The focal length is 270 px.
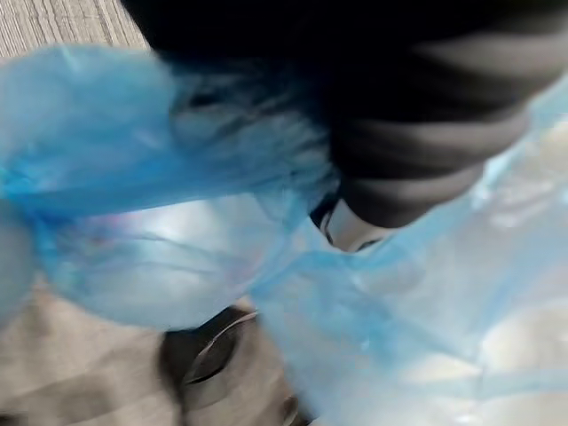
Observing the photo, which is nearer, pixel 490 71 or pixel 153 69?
pixel 490 71

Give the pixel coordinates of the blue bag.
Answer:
(161, 257)

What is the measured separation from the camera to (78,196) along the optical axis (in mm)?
77

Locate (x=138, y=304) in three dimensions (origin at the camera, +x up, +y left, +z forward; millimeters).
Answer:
(-29, 53, 92)

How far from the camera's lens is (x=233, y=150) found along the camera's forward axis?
0.251ft

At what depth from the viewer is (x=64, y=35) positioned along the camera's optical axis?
463 mm

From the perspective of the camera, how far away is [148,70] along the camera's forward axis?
0.208ft

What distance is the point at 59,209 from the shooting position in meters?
0.078

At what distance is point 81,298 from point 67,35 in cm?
61.1

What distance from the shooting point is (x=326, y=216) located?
0.307ft

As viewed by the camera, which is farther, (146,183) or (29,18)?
(29,18)

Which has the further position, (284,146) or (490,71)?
(284,146)

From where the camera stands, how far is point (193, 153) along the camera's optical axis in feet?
0.247

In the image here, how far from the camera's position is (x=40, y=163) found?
0.229 feet

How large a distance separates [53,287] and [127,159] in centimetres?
5.2

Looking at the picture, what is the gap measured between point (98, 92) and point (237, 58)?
0.035 metres

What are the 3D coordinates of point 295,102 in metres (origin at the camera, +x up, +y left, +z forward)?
(0.030, -0.001, 0.069)

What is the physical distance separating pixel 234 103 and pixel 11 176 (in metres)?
0.063
